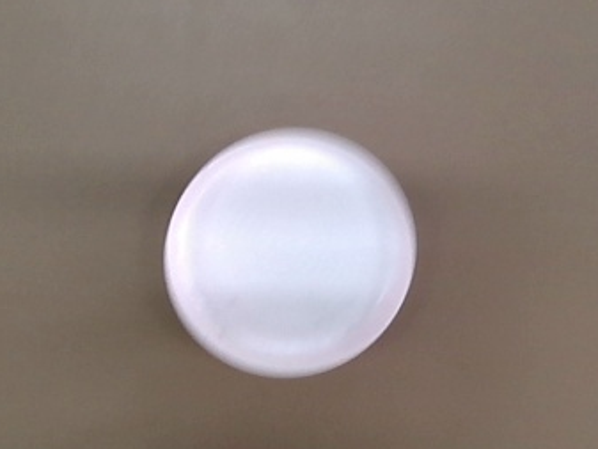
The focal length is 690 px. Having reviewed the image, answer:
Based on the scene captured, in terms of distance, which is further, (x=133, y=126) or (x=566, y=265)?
(x=566, y=265)

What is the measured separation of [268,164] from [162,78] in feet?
0.318

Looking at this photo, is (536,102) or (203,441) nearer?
(536,102)

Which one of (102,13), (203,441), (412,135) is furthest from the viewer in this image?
(203,441)

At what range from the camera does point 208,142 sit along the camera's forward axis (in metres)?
0.508

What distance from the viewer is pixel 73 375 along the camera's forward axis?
0.536m

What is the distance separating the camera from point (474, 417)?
1.857ft

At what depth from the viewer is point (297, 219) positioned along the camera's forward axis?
52.2 cm

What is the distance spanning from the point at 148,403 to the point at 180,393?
2.7 cm

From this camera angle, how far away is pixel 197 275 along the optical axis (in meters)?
0.524

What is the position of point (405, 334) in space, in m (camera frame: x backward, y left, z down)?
(-0.548, -0.086, 0.089)

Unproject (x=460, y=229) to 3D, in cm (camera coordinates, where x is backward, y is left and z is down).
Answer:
(-53.4, -12.7, 0.4)

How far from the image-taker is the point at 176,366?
0.541 m

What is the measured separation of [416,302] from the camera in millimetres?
543

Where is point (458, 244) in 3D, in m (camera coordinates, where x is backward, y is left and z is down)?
(-0.536, -0.126, 0.016)

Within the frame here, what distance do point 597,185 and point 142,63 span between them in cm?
35.8

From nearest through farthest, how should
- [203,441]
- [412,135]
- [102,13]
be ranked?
[102,13] < [412,135] < [203,441]

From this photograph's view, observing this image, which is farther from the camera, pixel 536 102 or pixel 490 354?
pixel 490 354

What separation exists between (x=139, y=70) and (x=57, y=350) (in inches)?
8.74

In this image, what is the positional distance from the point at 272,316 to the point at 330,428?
4.29 inches

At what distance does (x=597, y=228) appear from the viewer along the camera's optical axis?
540mm

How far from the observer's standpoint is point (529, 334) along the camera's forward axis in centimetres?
55.5

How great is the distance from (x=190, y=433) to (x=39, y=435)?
4.64 inches
